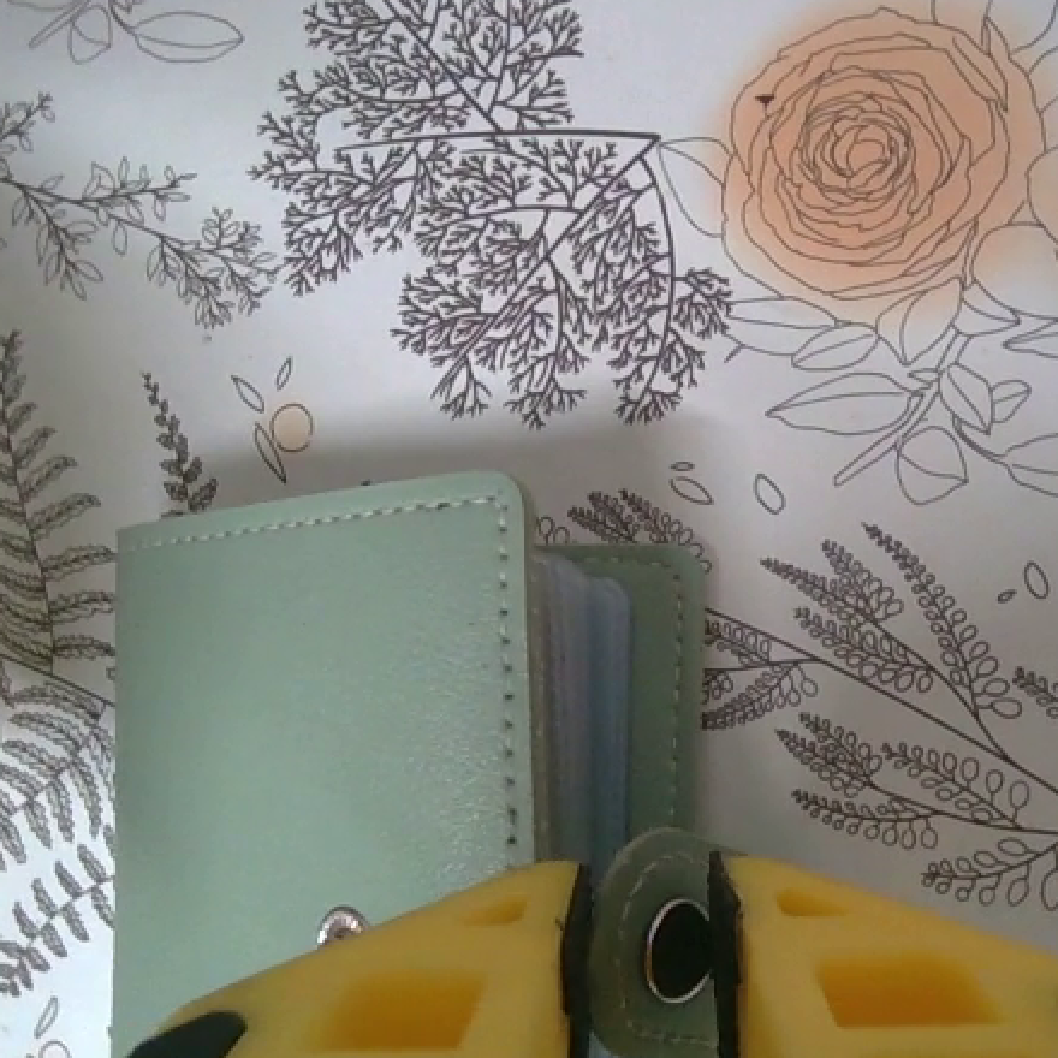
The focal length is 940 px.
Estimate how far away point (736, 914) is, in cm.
7.7
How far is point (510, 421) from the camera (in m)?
0.132
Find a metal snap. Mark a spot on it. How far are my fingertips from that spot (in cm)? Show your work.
Where the fingertips would meet: pixel (651, 902), depth ≈ 9.3 cm
Metal snap: pixel (676, 943), depth ≈ 9.5 cm
Ahead = object depth − fingertip depth = 9.5 − 9.3 = 0.2 cm
Right of the fingertips ≈ 0.3 cm
Down from the fingertips ≈ 0.5 cm
Straight-line distance = √(ahead² + right² + down²) = √(0.2² + 0.3² + 0.5²) = 0.6 cm
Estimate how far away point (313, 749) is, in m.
0.110
